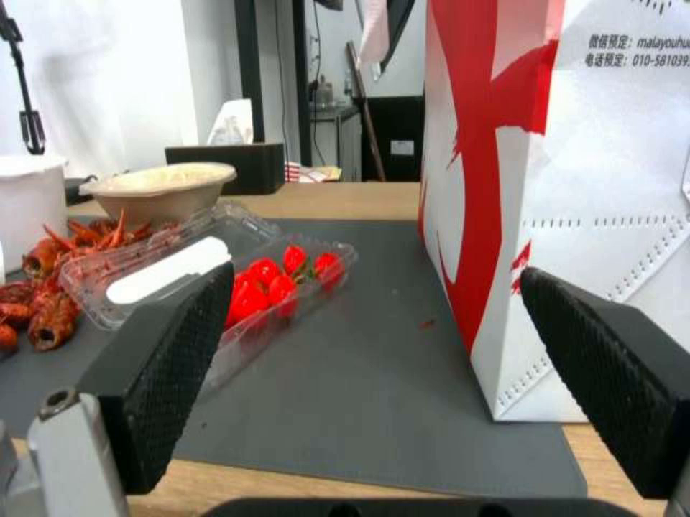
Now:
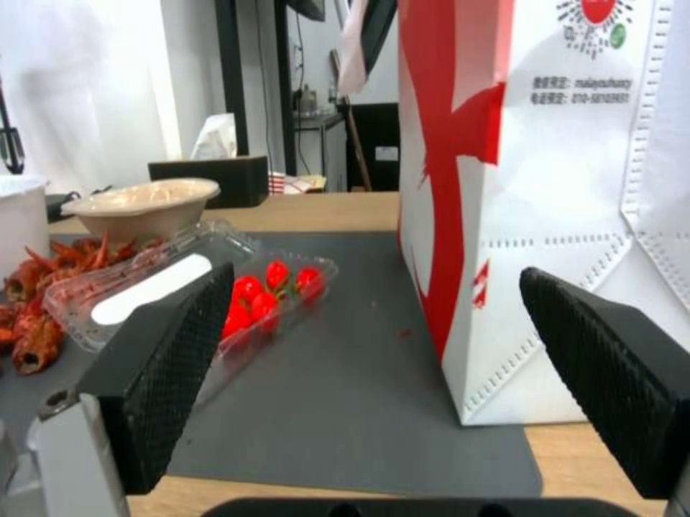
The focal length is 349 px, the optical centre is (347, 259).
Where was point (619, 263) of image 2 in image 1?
[677, 249]
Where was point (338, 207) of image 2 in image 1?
[355, 196]
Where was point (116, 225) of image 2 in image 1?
[133, 206]
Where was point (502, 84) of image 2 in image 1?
[554, 42]
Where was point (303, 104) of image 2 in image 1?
[319, 95]
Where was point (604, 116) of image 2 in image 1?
[671, 80]
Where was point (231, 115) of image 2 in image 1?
[247, 101]
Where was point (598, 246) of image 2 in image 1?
[654, 229]
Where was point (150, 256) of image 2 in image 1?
[166, 237]
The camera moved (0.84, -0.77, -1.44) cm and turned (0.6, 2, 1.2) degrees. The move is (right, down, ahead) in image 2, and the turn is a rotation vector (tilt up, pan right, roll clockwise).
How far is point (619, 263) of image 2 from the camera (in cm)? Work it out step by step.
Same point in image 1: (677, 249)
Lens distortion: small
Corrected for the turn = (677, 249) rotated by (-0.6, -2, -1.2) degrees = (654, 246)
Parallax in x = 654 − 619 = 35 px
Pixels from centre = 654 − 347 = 307 px
Depth = (focal length × move right − pixels from centre × move ahead) ÷ parallax = (349 × 0.84 − 307 × (-1.44)) ÷ 35 = (293.16 − (-442.08)) ÷ 35 = 735.24 ÷ 35 = 21.0 cm
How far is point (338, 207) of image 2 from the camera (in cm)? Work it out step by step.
Same point in image 1: (355, 196)
Lens distortion: small, but non-square pixels can throw off triangulation
Depth ≈ 68.8 cm
